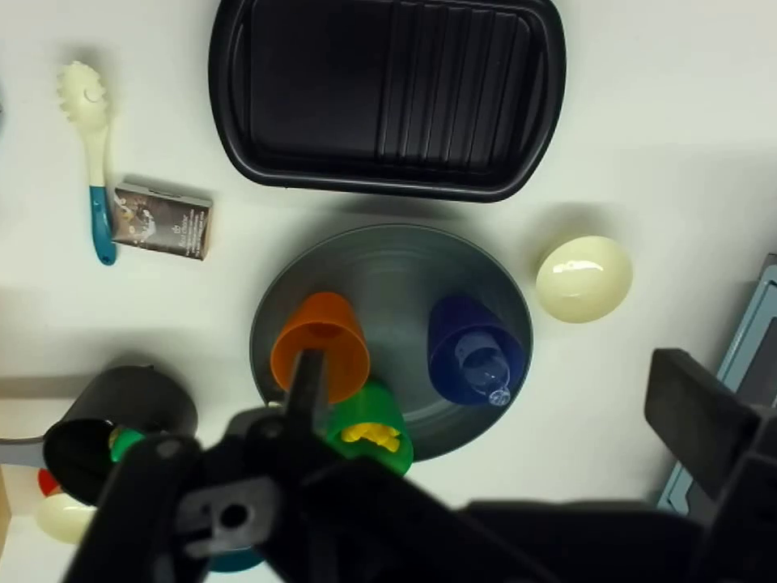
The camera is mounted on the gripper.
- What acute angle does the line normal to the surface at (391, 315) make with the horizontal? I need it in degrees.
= 87
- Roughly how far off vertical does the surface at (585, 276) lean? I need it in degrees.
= 82
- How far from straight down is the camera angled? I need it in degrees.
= 29
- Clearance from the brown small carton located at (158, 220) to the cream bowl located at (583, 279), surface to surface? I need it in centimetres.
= 28
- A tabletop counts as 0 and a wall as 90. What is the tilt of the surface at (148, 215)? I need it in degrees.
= 1
